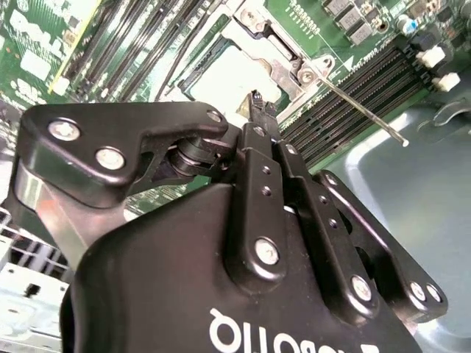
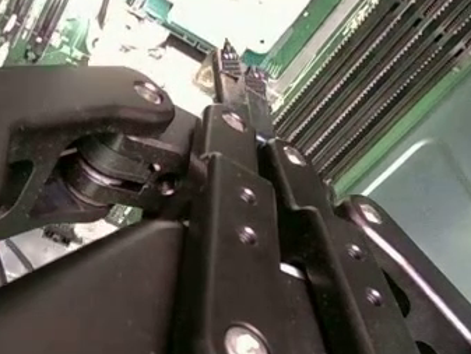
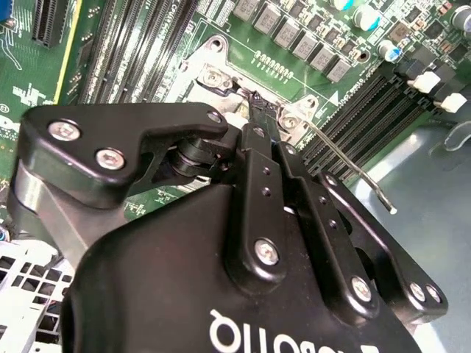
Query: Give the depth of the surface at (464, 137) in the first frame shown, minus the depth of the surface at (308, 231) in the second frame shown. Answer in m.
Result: 0.045
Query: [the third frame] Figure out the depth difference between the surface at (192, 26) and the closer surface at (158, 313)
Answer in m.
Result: 0.074
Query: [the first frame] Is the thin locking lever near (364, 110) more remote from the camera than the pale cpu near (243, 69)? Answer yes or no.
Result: No
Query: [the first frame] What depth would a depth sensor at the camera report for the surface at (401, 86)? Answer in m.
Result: 0.173
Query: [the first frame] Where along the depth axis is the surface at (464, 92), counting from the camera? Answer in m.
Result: 0.165
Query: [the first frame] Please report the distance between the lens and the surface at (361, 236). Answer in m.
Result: 0.109
